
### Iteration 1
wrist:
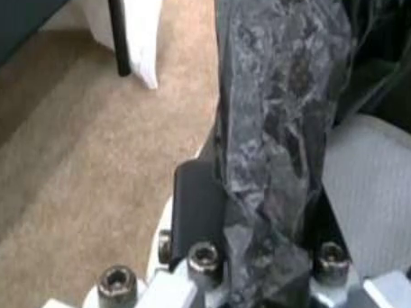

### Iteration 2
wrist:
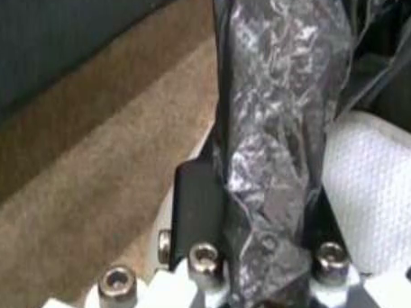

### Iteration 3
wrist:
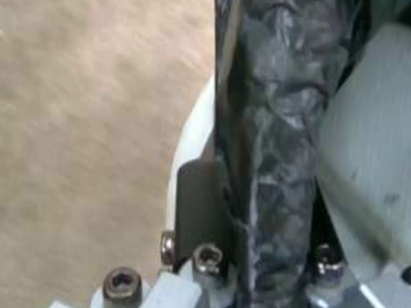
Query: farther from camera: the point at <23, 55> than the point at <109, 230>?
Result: yep
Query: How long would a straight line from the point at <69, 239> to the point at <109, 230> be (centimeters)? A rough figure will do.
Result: 3 centimetres
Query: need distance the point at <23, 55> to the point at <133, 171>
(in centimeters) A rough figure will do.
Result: 15 centimetres
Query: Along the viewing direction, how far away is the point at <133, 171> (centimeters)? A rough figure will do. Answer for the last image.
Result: 40 centimetres
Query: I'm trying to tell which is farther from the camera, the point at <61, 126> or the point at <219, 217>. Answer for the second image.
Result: the point at <61, 126>
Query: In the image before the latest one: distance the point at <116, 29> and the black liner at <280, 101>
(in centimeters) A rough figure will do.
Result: 20 centimetres
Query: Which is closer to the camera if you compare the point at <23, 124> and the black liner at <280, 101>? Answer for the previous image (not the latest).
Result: the black liner at <280, 101>
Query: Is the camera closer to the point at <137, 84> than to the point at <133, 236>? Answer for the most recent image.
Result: nope
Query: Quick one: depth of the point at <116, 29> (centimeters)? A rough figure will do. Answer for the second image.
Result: 28 centimetres
